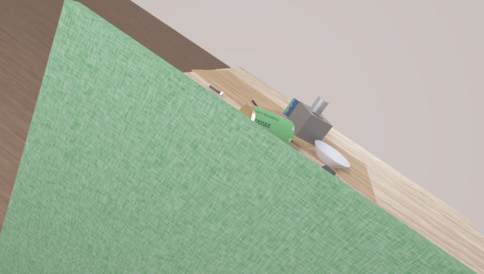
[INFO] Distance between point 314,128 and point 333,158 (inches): 4.0
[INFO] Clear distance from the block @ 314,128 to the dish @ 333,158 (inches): 0.5
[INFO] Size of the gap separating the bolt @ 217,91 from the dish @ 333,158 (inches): 10.8
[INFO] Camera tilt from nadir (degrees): 68
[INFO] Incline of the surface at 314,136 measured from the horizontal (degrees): 90
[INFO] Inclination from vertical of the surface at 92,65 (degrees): 0
